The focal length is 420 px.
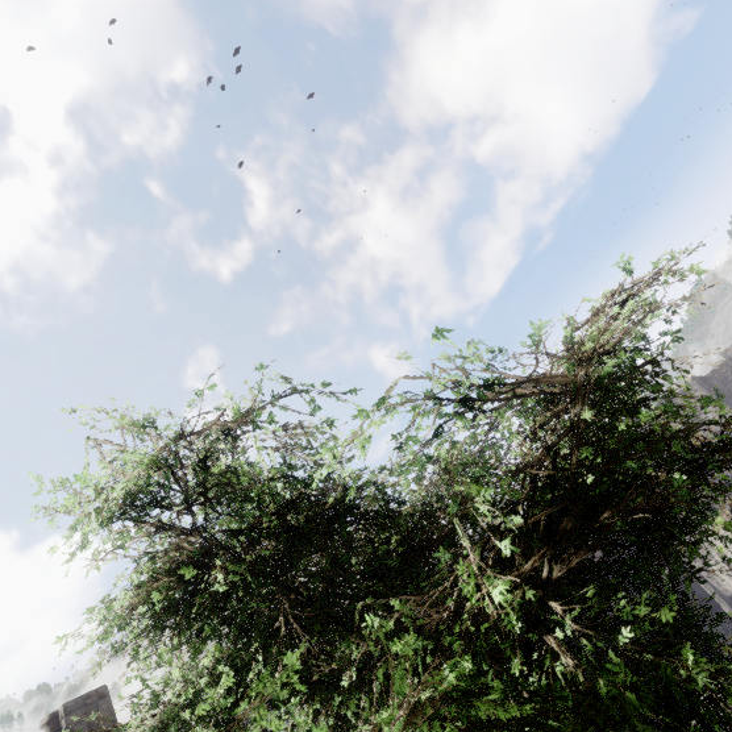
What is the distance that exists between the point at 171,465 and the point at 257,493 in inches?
33.8

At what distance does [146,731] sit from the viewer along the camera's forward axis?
4.55 m

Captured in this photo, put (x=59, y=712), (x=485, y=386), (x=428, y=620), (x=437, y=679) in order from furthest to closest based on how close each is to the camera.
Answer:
(x=59, y=712) → (x=428, y=620) → (x=485, y=386) → (x=437, y=679)

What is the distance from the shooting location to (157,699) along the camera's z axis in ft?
15.8

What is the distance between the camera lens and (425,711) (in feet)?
7.50

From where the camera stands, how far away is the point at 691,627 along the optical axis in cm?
471

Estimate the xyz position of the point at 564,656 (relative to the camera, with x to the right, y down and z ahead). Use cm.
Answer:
(131, 192, 273)

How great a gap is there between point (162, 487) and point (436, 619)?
8.26ft

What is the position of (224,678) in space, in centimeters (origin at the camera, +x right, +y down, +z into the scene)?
(-60, 133, 176)

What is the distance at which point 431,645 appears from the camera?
10.3ft

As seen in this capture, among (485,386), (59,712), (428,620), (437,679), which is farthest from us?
(59,712)

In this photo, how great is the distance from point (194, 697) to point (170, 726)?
2.29 ft

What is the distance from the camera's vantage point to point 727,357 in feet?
142

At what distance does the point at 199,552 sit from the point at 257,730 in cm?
263

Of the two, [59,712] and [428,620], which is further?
[59,712]

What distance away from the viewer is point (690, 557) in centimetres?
378

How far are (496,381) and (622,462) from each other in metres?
1.19

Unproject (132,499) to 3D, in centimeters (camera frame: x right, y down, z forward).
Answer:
(-202, 116, 362)

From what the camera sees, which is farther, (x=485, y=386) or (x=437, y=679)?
(x=485, y=386)

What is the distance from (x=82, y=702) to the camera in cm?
1283

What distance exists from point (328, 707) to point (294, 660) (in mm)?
2994

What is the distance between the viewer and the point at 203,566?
405cm

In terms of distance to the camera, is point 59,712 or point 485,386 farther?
point 59,712
